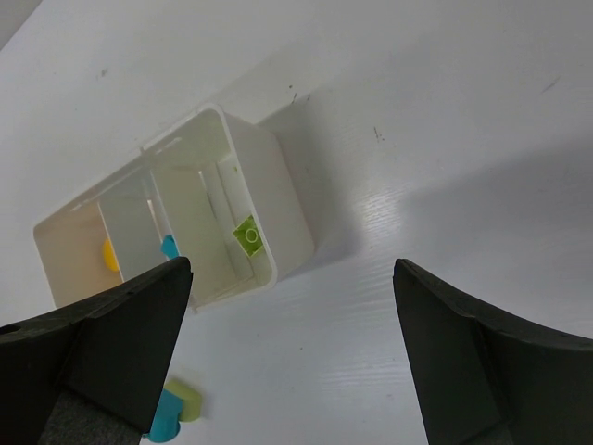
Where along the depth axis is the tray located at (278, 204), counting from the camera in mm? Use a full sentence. The tray located at (278, 204) has a depth from the camera of 293 mm.
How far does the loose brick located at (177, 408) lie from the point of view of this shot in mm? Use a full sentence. The depth at the loose brick located at (177, 408) is 402 mm.
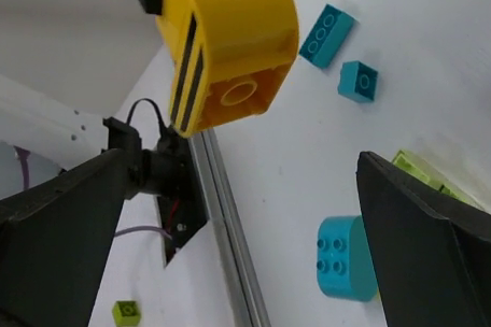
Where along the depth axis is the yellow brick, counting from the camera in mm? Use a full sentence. The yellow brick has a depth from the camera of 118 mm.
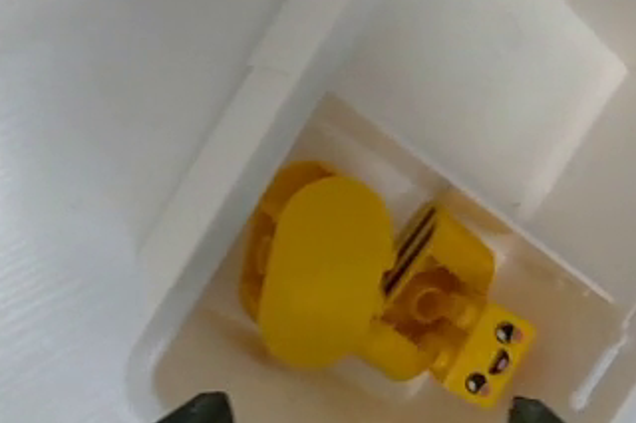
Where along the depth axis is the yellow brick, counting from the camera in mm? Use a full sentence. The yellow brick has a depth from the camera of 267 mm.
